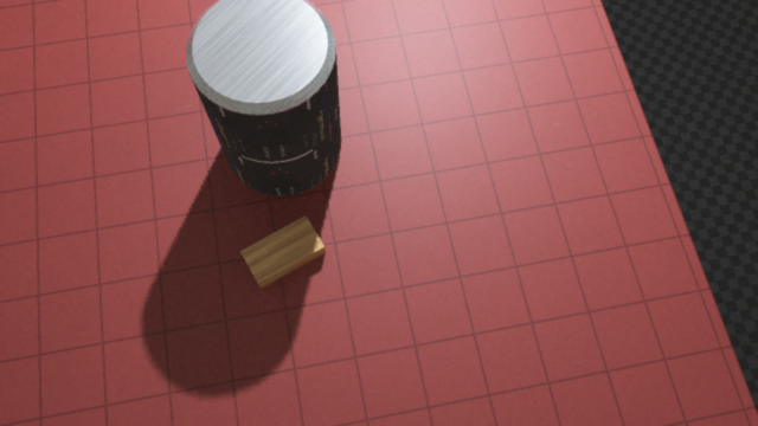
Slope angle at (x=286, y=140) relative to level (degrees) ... 90 deg
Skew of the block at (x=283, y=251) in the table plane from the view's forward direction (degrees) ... 55 deg
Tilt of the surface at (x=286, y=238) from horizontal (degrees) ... 0 deg
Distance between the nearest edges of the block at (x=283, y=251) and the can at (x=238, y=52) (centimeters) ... 1.8 cm
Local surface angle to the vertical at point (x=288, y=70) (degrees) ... 90 deg
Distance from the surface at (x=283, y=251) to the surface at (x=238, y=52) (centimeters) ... 12.2 cm
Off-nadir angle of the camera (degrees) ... 21 deg
